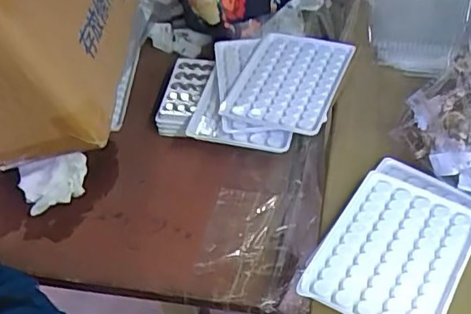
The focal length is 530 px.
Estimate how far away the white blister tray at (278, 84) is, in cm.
50.4
